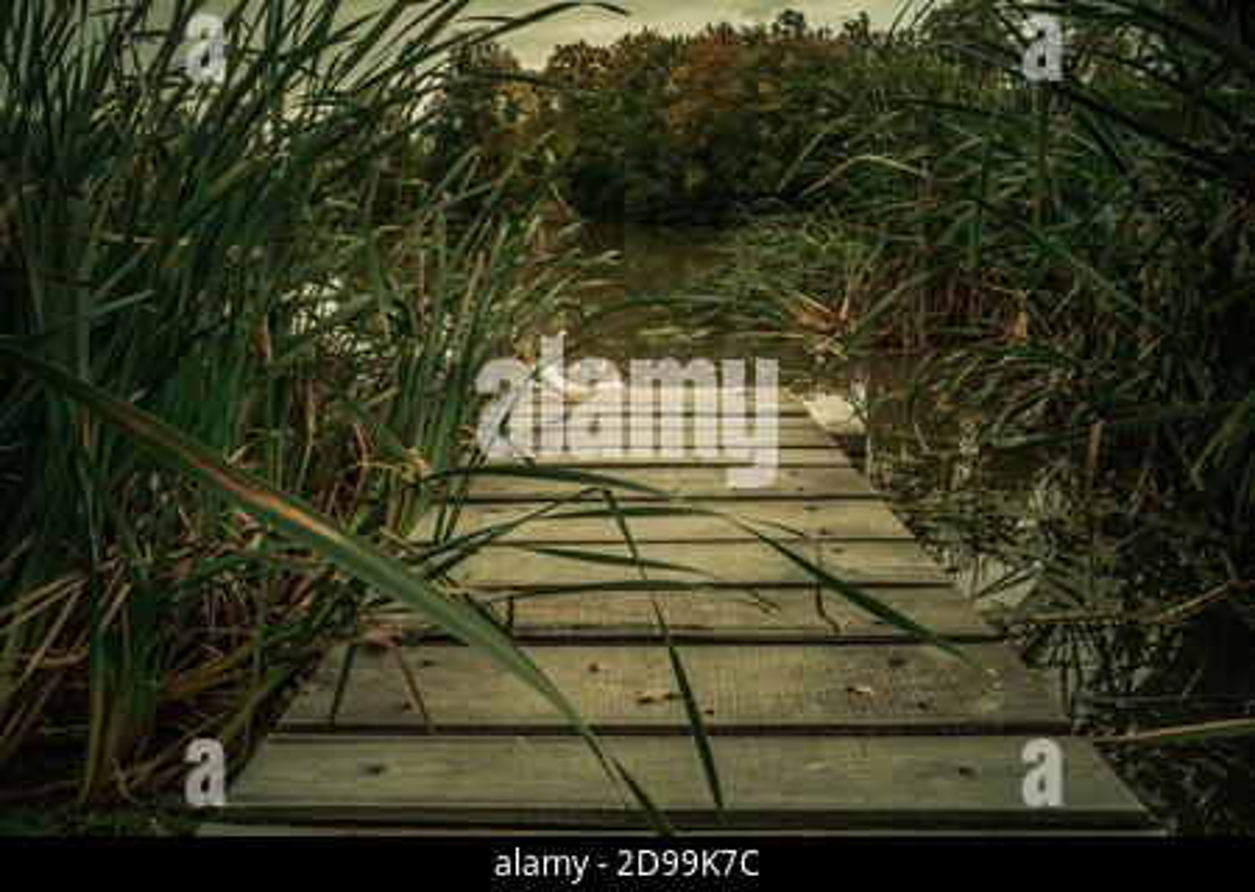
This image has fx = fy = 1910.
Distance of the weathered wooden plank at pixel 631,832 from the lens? 2.01 m
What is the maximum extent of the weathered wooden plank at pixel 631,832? 1.02 m
